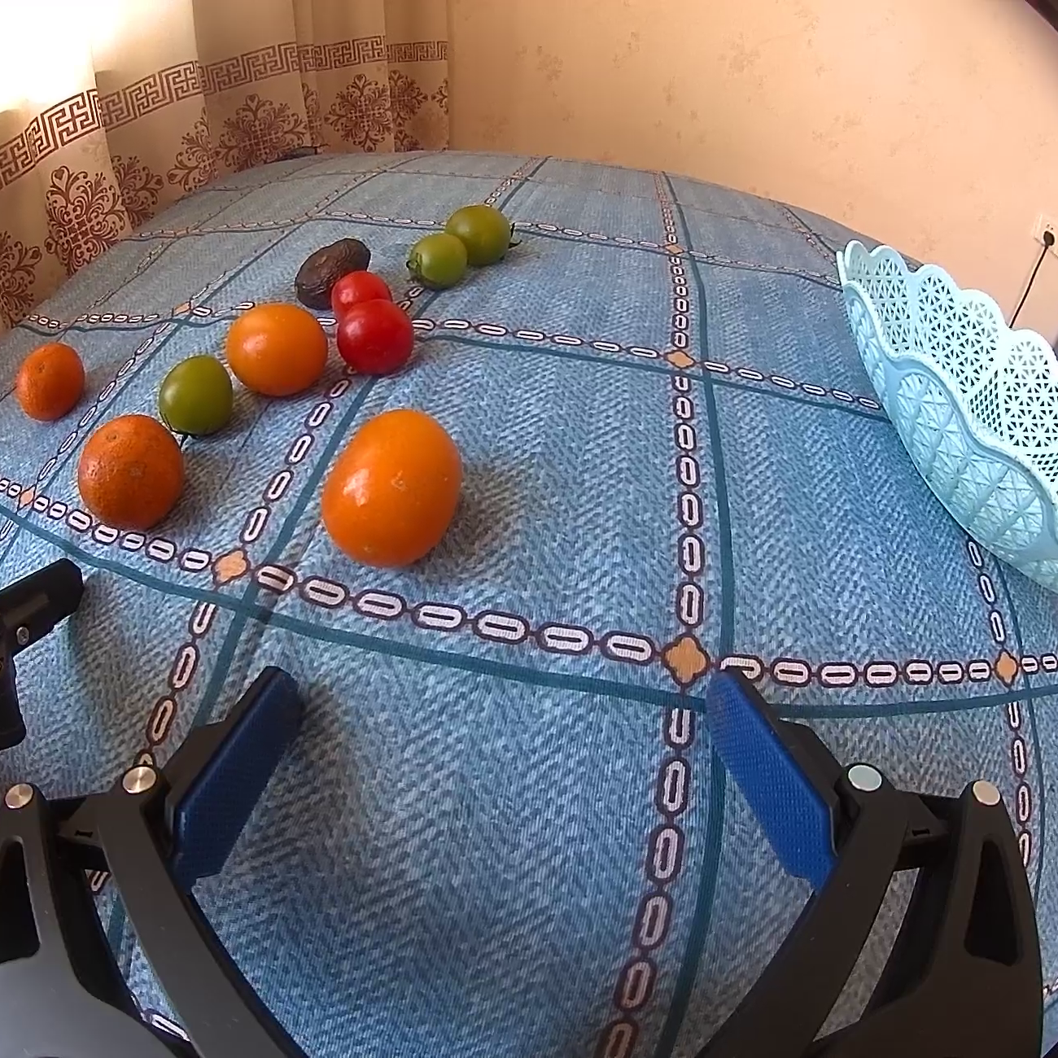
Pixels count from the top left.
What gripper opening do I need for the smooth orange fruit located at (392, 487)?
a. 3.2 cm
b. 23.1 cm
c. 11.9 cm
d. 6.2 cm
a
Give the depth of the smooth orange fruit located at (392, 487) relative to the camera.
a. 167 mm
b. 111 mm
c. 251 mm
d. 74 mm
b
